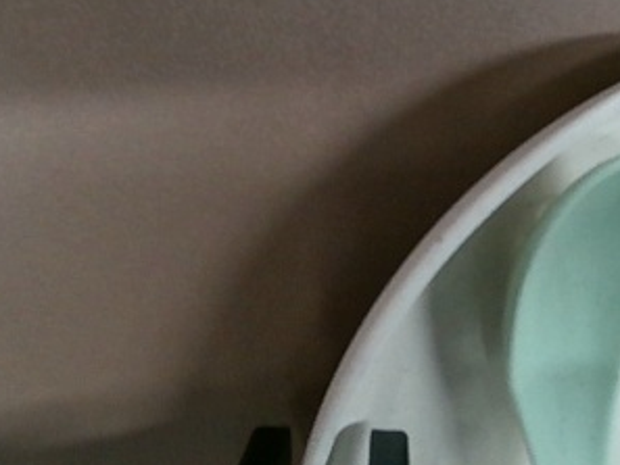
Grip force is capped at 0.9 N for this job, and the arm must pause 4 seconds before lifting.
The spot located at (583, 322) is how far from the camera? Answer in a sentence. The depth at the spot located at (583, 322) is 0.148m.
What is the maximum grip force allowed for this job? 0.9 N
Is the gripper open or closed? Open, at least partly
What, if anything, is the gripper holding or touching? Apparently the rim of a white dish, though contact isn't certain
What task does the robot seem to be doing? It seems to be grasping or releasing a round white dish by its rim.
Tell me the distance between the spot at (364, 188) and the spot at (378, 57). Answer in a sentence. The straight-line distance between the spot at (364, 188) and the spot at (378, 57) is 0.024m.
